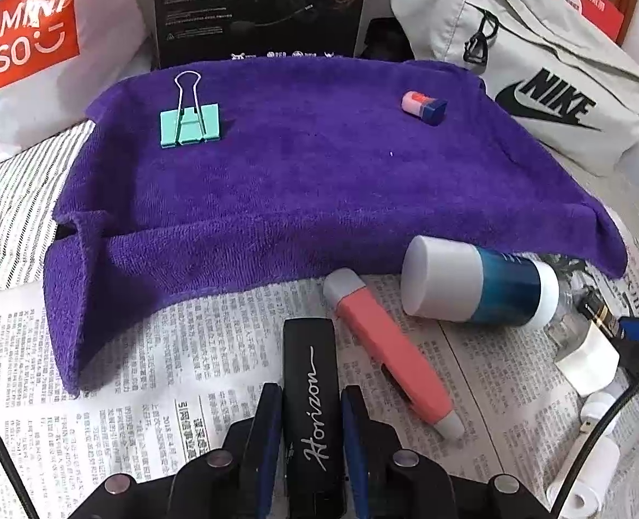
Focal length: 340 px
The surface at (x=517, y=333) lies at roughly 0.152m from the camera.
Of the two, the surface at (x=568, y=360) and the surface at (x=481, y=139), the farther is the surface at (x=481, y=139).
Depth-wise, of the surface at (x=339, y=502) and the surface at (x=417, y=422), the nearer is the surface at (x=339, y=502).
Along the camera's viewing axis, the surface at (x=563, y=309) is 0.164m out.
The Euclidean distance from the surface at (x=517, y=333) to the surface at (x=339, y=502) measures 0.125m.
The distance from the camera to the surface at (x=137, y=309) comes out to 0.130m.
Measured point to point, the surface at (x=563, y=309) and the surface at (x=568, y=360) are 0.042m apart.
